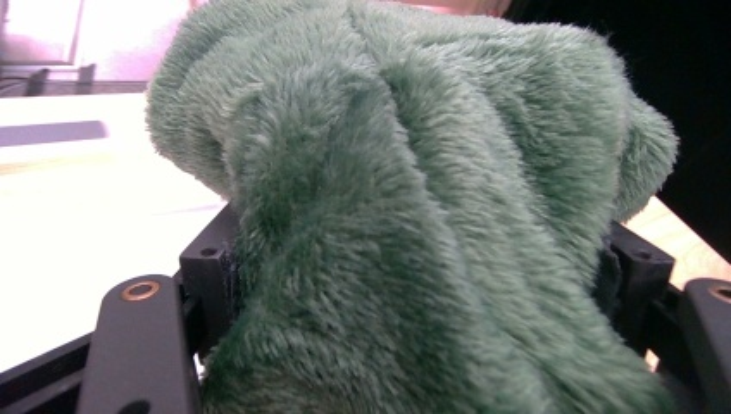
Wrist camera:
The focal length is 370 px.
I'd like the distance from the camera to the spot at pixel <271, 237>. (in inches) Format: JSON
Answer: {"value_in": 2.9}
what depth is the bunched green plush cloth at <412, 214> at
(in inches) Format: JSON
Answer: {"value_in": 2.5}
